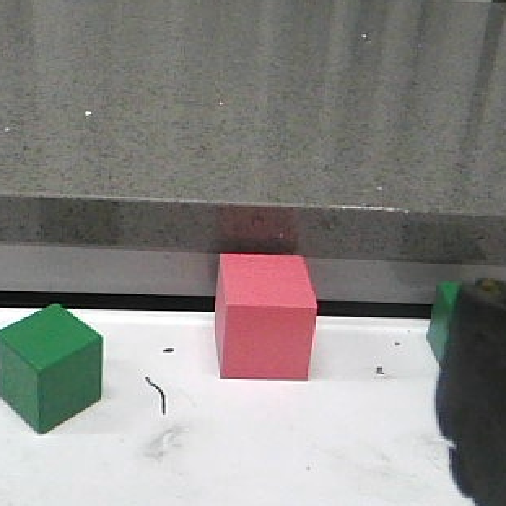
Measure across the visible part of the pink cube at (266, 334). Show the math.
True size ≈ 8.1 cm
Edges: (266, 256), (266, 378)
Apparent size = 378 - 256 = 122 px
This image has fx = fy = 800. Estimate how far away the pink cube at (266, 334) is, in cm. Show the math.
Depth = focal length * true size / apparent size = 800 * 8.1 / 122 = 53.1 cm
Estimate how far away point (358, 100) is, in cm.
75.6
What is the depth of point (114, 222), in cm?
56.8
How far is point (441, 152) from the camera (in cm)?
65.8
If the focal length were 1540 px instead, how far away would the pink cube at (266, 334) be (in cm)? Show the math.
Depth = focal length * true size / apparent size = 1540 * 8.1 / 122 = 102.2 cm
